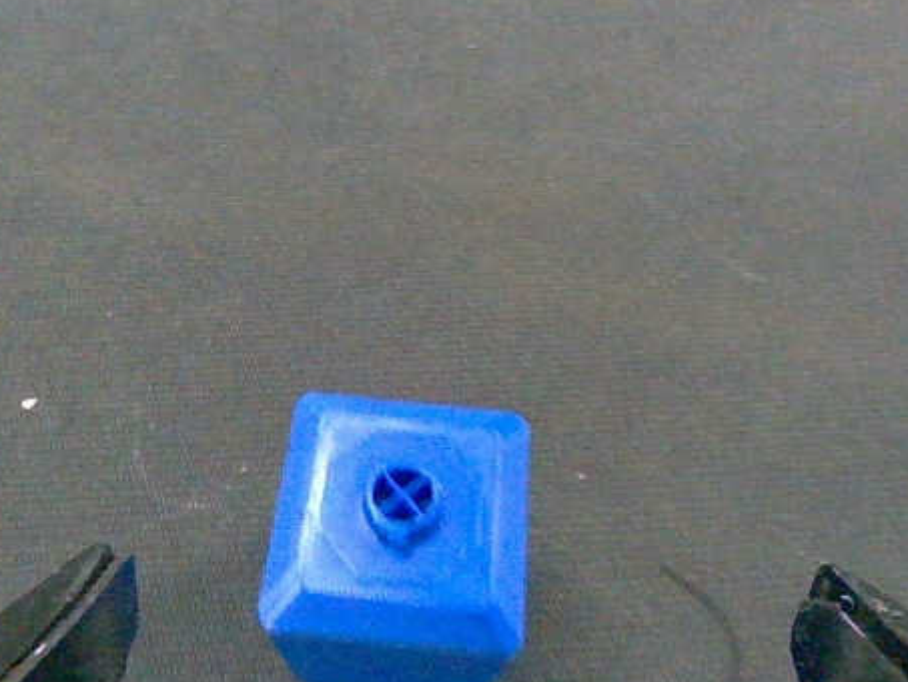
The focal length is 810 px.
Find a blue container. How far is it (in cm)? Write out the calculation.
Location: (393, 578)
Edge pixels: (273, 536), (526, 562)
Size in pixels = sqrt((526 - 273)^2 + (562 - 536)^2) = 254 px
Physical size: about 4.5 cm
Distance from the camera = focal length * physical size / size in pixels = 810 * 4.5 / 254 = 14.4 cm
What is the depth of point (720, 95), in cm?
31.1
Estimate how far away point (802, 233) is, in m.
0.274
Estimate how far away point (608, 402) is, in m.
0.237
